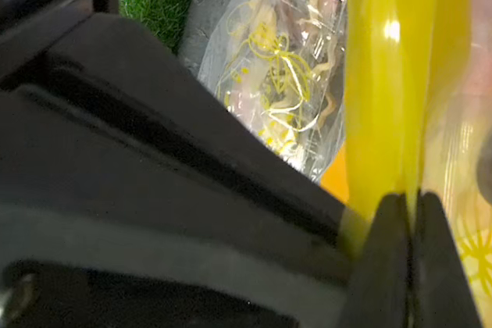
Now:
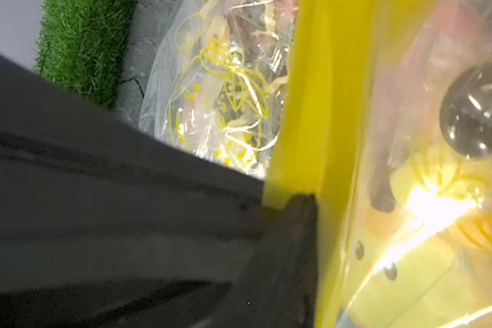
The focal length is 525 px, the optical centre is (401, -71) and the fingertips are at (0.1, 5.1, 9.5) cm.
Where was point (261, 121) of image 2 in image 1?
[302, 104]
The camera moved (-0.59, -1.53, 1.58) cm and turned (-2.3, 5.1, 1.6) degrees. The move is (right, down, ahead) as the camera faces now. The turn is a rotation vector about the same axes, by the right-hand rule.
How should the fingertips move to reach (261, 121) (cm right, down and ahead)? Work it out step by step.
In image 1: (302, 104)
Lens distortion: small
Without the rotation = (302, 104) rotated by (2.3, -5.1, -1.6) degrees = (259, 88)
Parallax in y = 88 − 121 = -33 px
Pixels from centre = 88 − (-71) = 159 px
Depth = (focal length × move down − pixels from centre × move ahead) / parallax = (525 × (-1.53) − 159 × 1.58) / (-33) = (-803.25 − 251.22) / (-33) = -1054.47 / (-33) = 32.0 cm
Right of the camera ≈ -8.6 cm
Down from the camera ≈ 11.0 cm
From the fingertips = (right, down, depth) − fingertips = (-8.6, 11.0, 32.0) − (0.1, 5.1, 9.5) = (-8.7, 5.9, 22.5) cm
Between the fingers? no
